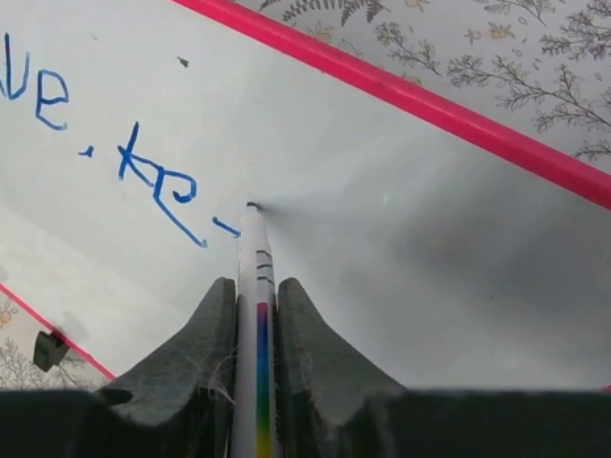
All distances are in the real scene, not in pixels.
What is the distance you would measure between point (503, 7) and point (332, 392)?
38.3 cm

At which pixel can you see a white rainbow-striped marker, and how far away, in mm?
(256, 261), 153 mm

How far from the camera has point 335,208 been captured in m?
0.180

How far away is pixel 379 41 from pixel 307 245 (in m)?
0.256

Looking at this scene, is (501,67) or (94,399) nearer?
(94,399)

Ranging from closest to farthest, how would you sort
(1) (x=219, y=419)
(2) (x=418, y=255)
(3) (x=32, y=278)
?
1. (1) (x=219, y=419)
2. (2) (x=418, y=255)
3. (3) (x=32, y=278)

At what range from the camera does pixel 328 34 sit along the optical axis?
41.5 centimetres

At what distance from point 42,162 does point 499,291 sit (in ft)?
0.708

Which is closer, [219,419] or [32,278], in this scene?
[219,419]

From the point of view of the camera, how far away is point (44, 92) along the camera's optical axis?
9.29 inches

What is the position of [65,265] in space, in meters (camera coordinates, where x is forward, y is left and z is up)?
(0.316, 0.138, -0.021)

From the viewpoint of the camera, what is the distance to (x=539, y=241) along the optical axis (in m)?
0.149

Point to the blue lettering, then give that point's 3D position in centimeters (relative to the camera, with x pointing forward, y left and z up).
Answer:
(41, 117), at (24.7, 11.9, 5.0)

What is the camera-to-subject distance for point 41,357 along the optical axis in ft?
1.235

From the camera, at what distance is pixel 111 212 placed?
0.257 metres

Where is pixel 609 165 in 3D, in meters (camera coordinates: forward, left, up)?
(0.358, -0.183, 0.039)

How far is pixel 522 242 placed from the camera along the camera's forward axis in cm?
15.2

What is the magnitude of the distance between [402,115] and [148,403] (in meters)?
0.104

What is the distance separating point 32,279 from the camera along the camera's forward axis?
1.148 ft
